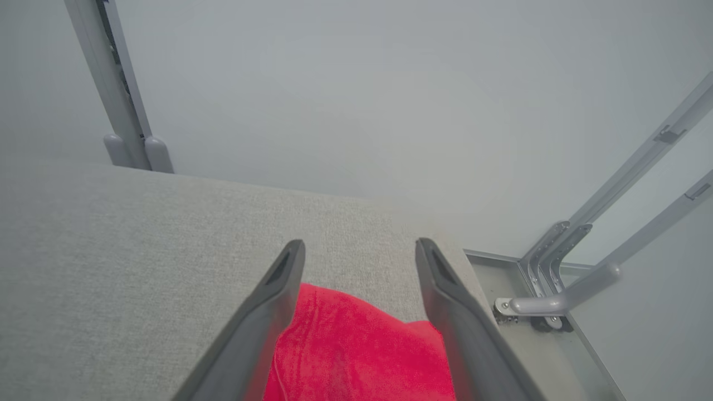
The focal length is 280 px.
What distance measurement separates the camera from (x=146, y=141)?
531mm

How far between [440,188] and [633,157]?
0.39 m

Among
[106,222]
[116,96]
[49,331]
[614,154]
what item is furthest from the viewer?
[614,154]

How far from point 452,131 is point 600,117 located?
274 mm

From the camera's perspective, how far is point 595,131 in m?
0.51

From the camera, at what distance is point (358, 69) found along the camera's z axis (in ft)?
1.46

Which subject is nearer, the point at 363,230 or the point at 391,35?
the point at 363,230

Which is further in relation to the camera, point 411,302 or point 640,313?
point 640,313

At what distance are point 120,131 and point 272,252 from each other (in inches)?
19.77

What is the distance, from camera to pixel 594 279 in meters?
0.55

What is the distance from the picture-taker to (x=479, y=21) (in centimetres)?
40.0

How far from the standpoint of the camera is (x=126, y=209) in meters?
0.25

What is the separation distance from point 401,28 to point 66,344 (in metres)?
0.51

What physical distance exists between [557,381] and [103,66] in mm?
1066

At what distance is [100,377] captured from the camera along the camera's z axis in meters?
0.15

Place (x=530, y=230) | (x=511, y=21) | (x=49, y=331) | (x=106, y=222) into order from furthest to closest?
(x=530, y=230) → (x=511, y=21) → (x=106, y=222) → (x=49, y=331)

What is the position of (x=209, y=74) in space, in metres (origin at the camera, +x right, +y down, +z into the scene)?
(-0.244, -0.246, 0.450)

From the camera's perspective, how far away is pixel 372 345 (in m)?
0.17

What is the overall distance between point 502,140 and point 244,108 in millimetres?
485

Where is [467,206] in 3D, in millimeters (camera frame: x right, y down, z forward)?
(257, -37, 638)

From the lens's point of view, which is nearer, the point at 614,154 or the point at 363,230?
the point at 363,230

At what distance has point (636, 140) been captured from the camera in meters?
0.52

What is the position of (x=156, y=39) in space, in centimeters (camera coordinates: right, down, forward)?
(-31.0, -28.6, 41.3)
